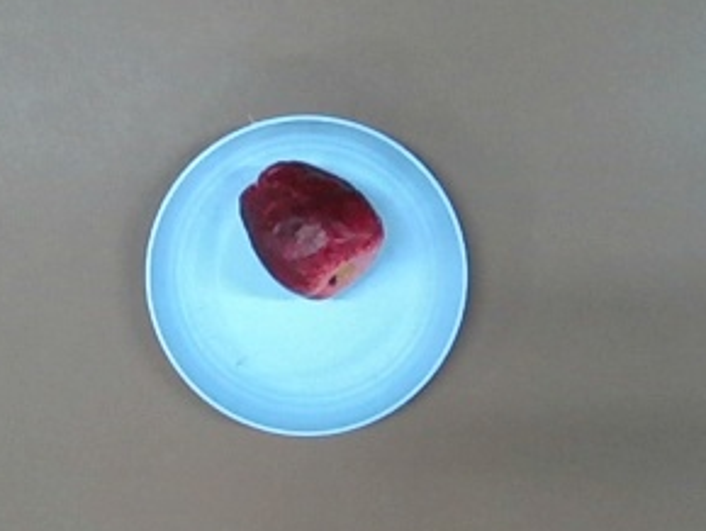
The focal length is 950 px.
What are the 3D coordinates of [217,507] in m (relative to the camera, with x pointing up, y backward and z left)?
(-0.163, -0.622, 0.091)

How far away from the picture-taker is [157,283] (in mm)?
586

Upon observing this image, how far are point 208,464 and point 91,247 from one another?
0.533ft

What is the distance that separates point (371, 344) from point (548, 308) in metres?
0.116

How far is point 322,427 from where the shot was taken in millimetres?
597

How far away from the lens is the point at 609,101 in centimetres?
60.1

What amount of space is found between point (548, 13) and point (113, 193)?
0.292m

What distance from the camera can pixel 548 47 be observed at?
23.49 inches

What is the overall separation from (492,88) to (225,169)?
17.2cm

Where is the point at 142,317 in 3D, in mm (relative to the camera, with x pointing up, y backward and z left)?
(-34, -609, 138)

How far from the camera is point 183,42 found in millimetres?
591

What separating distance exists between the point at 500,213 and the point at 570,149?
5.8 centimetres

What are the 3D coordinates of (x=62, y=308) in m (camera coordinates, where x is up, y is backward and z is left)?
(-0.028, -0.607, 0.191)

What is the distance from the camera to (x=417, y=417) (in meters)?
0.619

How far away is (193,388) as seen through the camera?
0.614 m

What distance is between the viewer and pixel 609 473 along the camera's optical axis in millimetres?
625

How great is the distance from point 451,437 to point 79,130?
311 mm

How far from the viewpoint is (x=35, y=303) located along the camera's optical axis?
606mm
